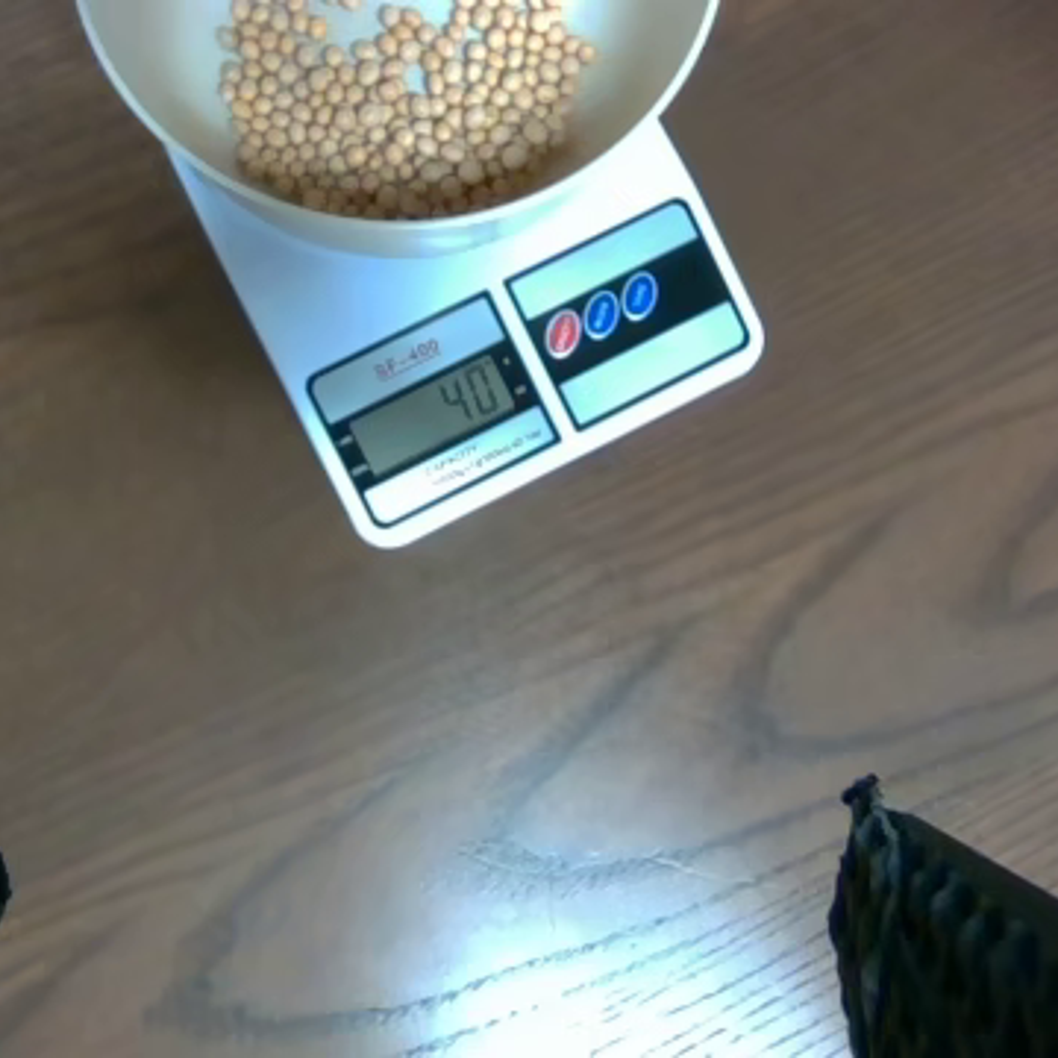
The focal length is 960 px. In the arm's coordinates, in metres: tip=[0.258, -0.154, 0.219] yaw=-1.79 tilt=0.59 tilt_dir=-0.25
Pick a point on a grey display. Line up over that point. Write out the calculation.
Grey display: at (462, 398)
Spot straight below the gripper: (408, 718)
Error right in the picture ≈ 0.017 m
Error up in the picture ≈ 0.104 m
Picture right, in the arm's axes = (cos(yaw), sin(yaw)) = (cos(-1.79), sin(-1.79)) = (-0.217, -0.976)
Picture up, in the arm's axes = (-sin(yaw), cos(yaw)) = (0.976, -0.217)
Move = error right × picture right + error up × picture up = 0.017 × (-0.217, -0.976) + 0.104 × (0.976, -0.217) = (0.098, -0.039) m
Target = tip + move = (0.258, -0.154) + (0.098, -0.039) = (0.356, -0.193) m
Distance to move = √(0.098² + (-0.039)²) = 0.105 m
Lined up before moving (within 0.02 m)? 0.105 ≥ 0.02, so no
